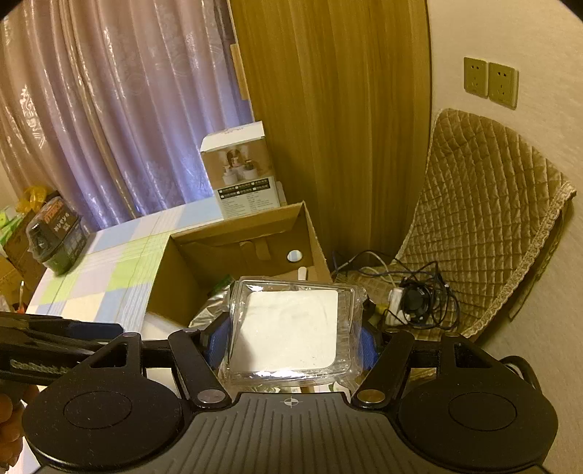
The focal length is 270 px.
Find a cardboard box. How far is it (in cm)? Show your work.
Location: (241, 190)
Edges: (208, 178), (271, 163)
Span in the image = √((271 - 208)² + (178 - 163)²) = 65 px
Physical span ≈ 13.2 cm
Depth = focal length · physical span / span in the image = 270 · 13.2 / 65 = 54.8 cm
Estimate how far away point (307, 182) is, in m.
0.746
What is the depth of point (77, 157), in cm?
119.4
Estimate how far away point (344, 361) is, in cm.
11.2
